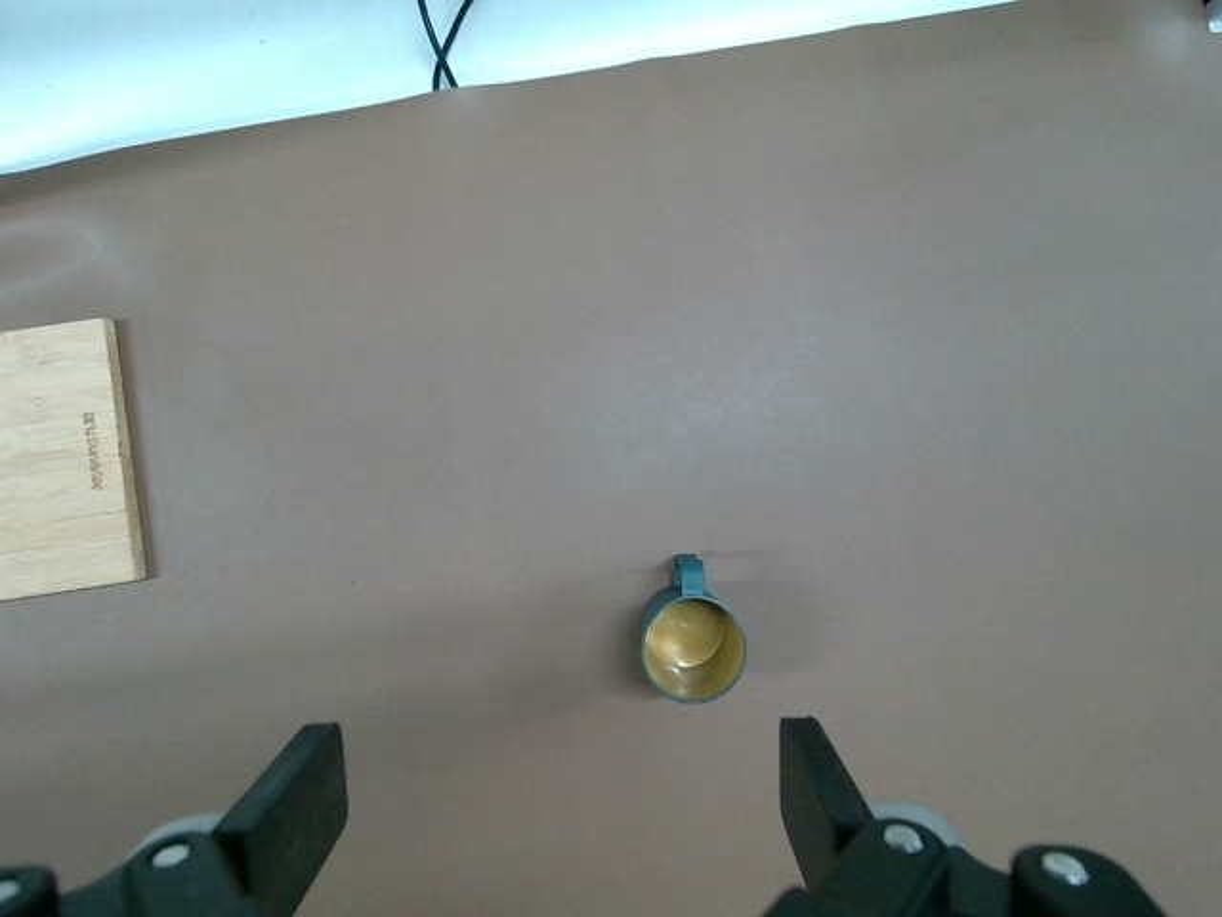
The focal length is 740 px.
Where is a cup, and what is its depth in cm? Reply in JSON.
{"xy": [694, 640], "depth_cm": 65.5}
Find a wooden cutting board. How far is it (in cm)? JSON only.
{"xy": [69, 516], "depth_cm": 65.3}
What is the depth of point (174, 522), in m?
0.672
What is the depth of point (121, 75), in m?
0.672
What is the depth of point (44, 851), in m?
0.667
